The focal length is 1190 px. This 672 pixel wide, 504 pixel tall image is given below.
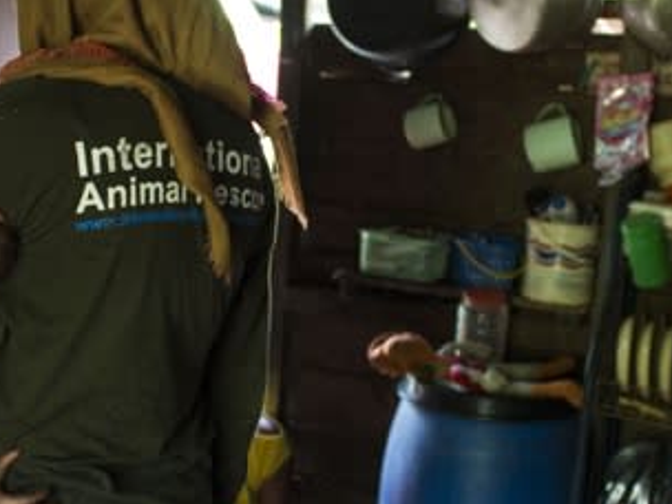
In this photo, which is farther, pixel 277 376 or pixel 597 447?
pixel 277 376

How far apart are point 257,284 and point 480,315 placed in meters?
1.84

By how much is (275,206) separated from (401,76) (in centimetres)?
205

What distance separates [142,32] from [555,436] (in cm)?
200

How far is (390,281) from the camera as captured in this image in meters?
3.61

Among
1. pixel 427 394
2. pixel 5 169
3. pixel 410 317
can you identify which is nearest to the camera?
pixel 5 169

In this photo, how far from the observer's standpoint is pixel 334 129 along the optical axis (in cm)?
387

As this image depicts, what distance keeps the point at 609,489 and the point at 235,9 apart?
2.70 metres

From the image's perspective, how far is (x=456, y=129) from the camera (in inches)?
144

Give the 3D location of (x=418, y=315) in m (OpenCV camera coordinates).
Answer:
(0.26, 0.20, 3.75)

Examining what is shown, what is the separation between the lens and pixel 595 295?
3245 millimetres

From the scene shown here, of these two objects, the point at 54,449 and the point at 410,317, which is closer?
the point at 54,449

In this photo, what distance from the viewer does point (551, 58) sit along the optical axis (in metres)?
3.52

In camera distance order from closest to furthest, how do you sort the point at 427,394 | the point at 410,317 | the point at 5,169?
the point at 5,169, the point at 427,394, the point at 410,317

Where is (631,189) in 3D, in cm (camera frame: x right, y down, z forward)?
(79, -17, 323)

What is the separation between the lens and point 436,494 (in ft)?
10.3

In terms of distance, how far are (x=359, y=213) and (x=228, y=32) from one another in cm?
231

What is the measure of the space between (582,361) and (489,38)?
98 centimetres

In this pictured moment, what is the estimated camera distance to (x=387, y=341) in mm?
3412

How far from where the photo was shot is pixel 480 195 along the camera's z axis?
3.66 m

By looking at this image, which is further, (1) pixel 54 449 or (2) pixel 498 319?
(2) pixel 498 319

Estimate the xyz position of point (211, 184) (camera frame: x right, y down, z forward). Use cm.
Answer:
(-15, -8, 145)

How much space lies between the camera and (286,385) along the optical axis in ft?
13.2
